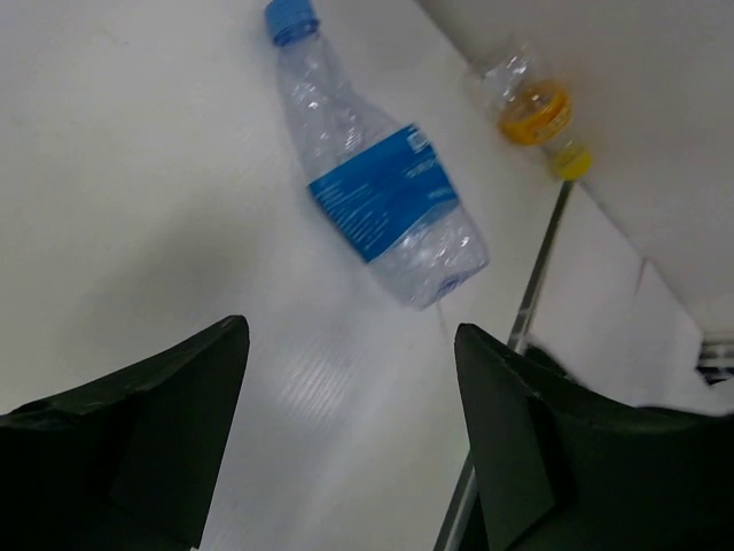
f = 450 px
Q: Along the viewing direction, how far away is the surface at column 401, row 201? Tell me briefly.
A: About 27.5 cm from the camera.
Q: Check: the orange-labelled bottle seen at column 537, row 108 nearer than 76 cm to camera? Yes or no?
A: Yes.
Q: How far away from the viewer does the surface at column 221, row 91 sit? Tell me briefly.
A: Maybe 27.3 cm.
